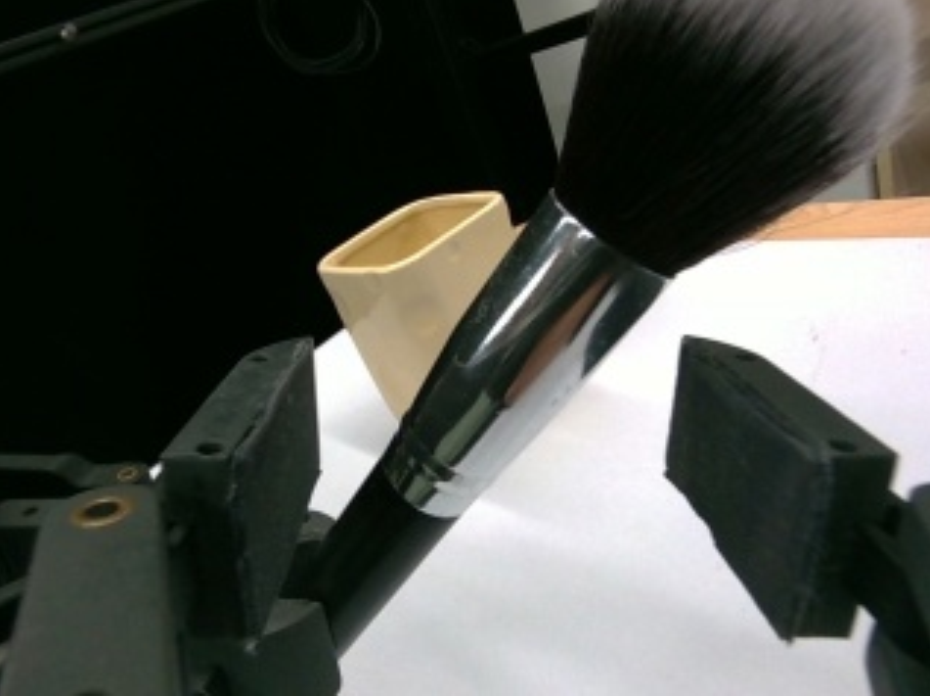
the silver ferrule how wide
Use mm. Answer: 20 mm
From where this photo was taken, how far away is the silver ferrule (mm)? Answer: 87 mm
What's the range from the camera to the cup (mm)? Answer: 275 mm
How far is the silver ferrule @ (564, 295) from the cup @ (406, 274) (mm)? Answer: 192 mm
